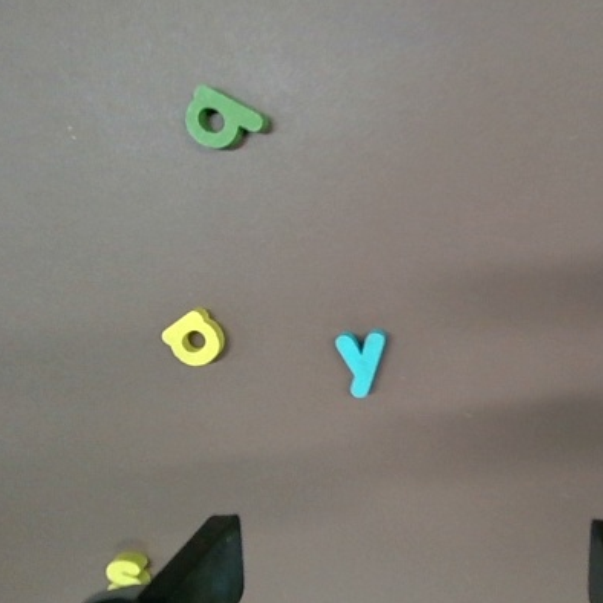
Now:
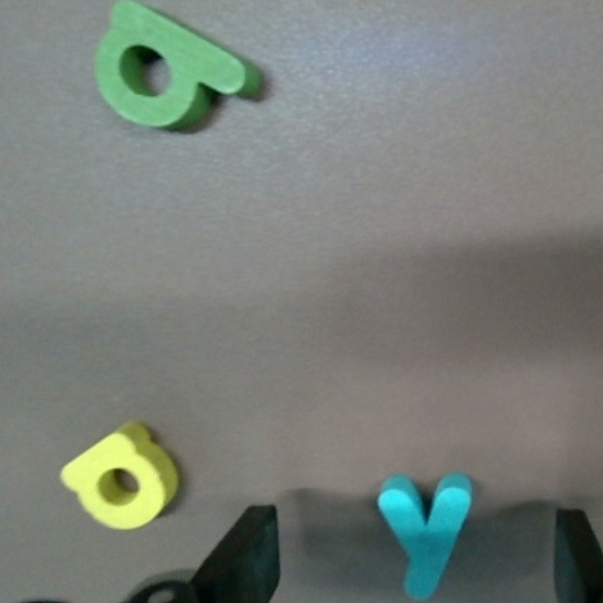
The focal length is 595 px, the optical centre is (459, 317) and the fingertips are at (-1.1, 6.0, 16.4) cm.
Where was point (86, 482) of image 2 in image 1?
[175, 339]
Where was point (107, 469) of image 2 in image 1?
[188, 331]
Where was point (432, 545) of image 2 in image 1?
[365, 368]
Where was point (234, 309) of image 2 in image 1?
[256, 243]
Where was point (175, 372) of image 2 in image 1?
[223, 279]
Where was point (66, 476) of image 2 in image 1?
[164, 336]
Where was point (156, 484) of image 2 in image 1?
[215, 339]
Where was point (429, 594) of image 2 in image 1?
[364, 394]
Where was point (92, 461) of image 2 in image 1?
[179, 327]
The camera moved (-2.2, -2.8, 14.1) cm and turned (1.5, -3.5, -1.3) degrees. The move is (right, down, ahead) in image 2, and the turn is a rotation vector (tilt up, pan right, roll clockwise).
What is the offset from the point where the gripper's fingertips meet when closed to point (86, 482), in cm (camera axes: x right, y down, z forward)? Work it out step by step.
In image 1: (175, 339)
Lens distortion: small
With the camera's turn undone = (175, 339) rotated by (-1.5, 3.5, 1.3) degrees = (218, 348)
Parallax in y = 348 - 482 = -134 px
Pixels from centre = 348 - 317 = 31 px
Depth = (focal length * move down - pixels from centre * move ahead) / parallax = (595 * (-2.8) - 31 * 14.1) / (-134) = (-1666 - 437.1) / (-134) = -2103.1 / (-134) = 15.7 cm
Right of the camera ~ -10.0 cm
Down from the camera ~ 4.4 cm
Offset = (right, down, depth) - fingertips = (-10.0, 4.4, 15.7) - (-1.1, 6.0, 16.4) = (-8.9, -1.6, -0.7) cm
Between the fingers? no
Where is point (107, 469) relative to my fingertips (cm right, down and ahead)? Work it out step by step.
In image 1: (188, 331)
Lens distortion: small
With the camera's turn undone = (188, 331) rotated by (-1.5, 3.5, 1.3) degrees = (230, 340)
Parallax in y = 340 - 469 = -129 px
Pixels from centre = 340 - 317 = 23 px
Depth = (focal length * move down - pixels from centre * move ahead) / parallax = (595 * (-2.8) - 23 * 14.1) / (-129) = (-1666 - 324.3) / (-129) = -1990.3 / (-129) = 15.4 cm
Right of the camera = (x - centre x) * depth / focal length = (107 - 459) * 15.4 / 595 = -9.1 cm
Down from the camera = (y - centre y) * depth / focal length = (469 - 317) * 15.4 / 595 = 3.9 cm
Offset = (right, down, depth) - fingertips = (-9.1, 3.9, 15.4) - (-1.1, 6.0, 16.4) = (-8.0, -2.1, -1.0) cm
Between the fingers? no
